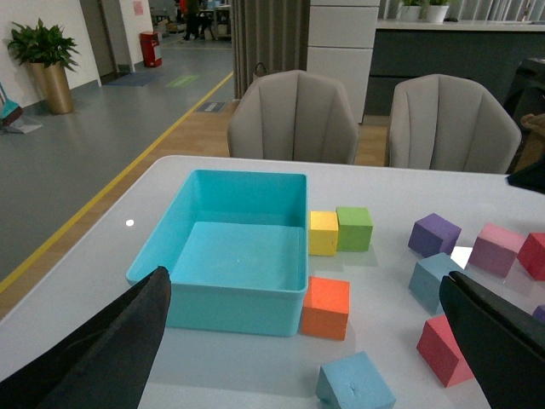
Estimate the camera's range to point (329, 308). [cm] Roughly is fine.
Measured from the camera, point (329, 308) is 45 cm away.

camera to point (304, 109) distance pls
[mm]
The distance from the camera to point (304, 109) is 1082 mm.

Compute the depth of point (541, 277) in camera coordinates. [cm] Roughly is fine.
In this image, the depth of point (541, 277) is roughly 57 cm.

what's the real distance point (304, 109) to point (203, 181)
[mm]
Going straight from point (304, 109) to point (203, 181) covers 523 mm.

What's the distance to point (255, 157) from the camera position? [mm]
Point (255, 157) has a depth from the camera of 1167 mm.

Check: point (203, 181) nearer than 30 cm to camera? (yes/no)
no

